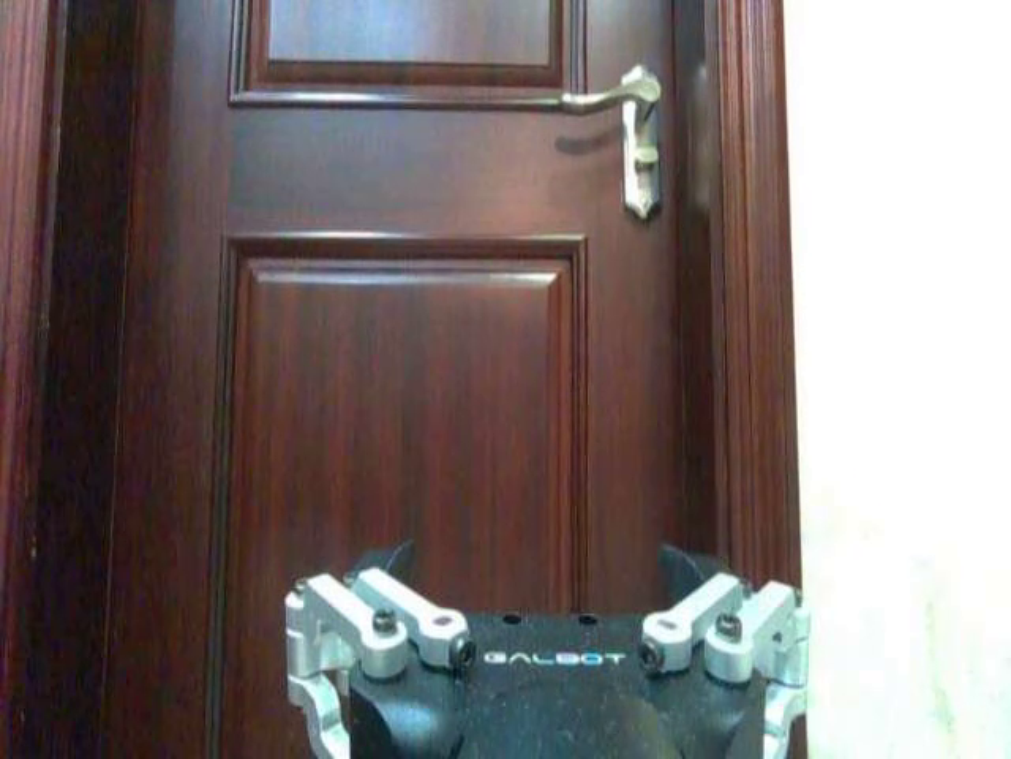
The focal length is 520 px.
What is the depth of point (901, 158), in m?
0.548
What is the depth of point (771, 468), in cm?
50.4
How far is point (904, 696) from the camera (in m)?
0.501
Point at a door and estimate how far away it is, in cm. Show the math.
Position in the image: (395, 394)
Edge pixels: (122, 378), (680, 378)
Span in pixels = 680 − 122 = 558 px
True span ≈ 67.3 cm
Distance = focal length × true span ÷ span in pixels = 520 × 67.3 ÷ 558 = 62.7 cm
